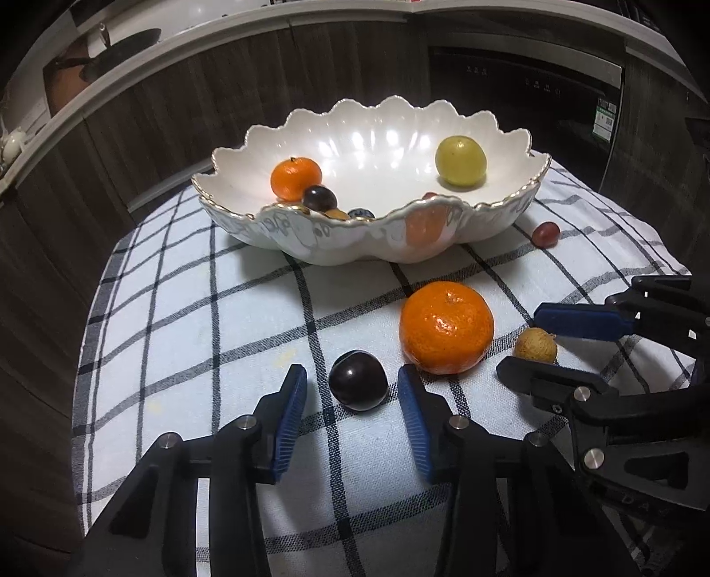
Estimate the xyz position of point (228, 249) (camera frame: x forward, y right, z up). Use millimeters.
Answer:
(209, -104, 44)

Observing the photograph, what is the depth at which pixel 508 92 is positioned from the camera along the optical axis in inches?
16.56

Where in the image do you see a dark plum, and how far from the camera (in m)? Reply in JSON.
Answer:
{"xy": [320, 198], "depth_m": 0.195}

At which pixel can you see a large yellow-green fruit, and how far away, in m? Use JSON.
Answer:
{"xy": [460, 160], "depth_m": 0.194}

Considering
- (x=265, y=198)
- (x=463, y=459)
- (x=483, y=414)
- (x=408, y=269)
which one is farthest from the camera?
(x=265, y=198)

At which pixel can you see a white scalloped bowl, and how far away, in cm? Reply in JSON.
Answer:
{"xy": [502, 209], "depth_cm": 11.3}

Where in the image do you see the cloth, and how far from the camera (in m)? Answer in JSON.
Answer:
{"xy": [377, 451], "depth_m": 0.105}

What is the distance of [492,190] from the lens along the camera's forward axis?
197 mm

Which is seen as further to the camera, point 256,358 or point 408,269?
point 408,269

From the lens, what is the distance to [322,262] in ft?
0.47

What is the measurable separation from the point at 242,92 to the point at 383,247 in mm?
704

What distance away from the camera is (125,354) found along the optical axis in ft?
0.49

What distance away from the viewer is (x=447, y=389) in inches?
4.69

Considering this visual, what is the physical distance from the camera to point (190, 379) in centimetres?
13.6

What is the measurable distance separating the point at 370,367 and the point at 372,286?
0.07 metres

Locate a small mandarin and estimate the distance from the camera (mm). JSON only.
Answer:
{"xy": [296, 178], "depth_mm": 210}

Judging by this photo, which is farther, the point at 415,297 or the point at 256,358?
the point at 256,358

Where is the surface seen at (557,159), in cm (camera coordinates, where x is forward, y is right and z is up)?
(41.8, 45.9, 32.0)

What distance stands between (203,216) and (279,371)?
8.51 inches

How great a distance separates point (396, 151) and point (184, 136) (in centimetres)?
60.4

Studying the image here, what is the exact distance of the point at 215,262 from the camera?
0.658ft

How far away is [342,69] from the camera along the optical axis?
55.2 cm

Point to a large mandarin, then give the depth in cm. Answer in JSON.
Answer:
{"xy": [446, 326], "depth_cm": 10.5}
